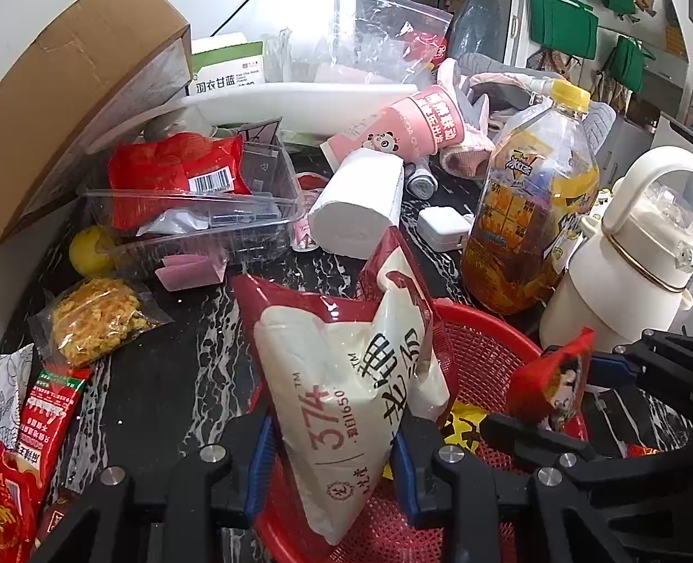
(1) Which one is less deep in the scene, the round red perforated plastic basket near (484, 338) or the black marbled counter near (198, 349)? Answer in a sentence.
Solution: Of the round red perforated plastic basket near (484, 338) and the black marbled counter near (198, 349), nearest the camera position is the round red perforated plastic basket.
